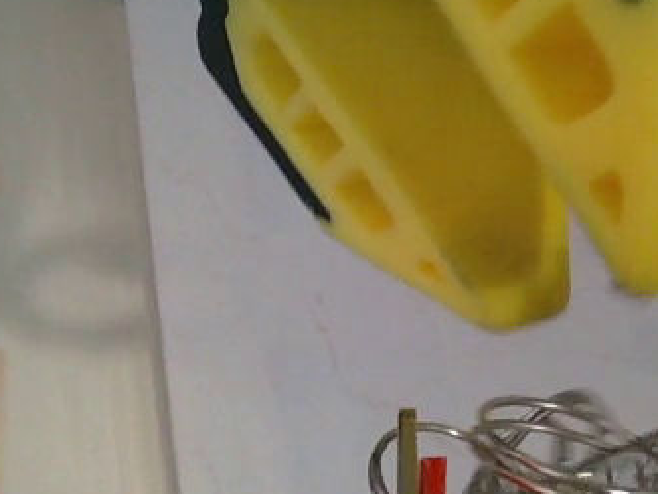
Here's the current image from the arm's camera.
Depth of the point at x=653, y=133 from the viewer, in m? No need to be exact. 0.07
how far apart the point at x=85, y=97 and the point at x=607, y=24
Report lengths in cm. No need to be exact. 74
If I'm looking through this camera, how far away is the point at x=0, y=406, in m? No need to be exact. 0.60
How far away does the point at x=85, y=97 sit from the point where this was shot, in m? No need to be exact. 0.75
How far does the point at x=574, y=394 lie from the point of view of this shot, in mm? 313
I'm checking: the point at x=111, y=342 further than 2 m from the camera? No.
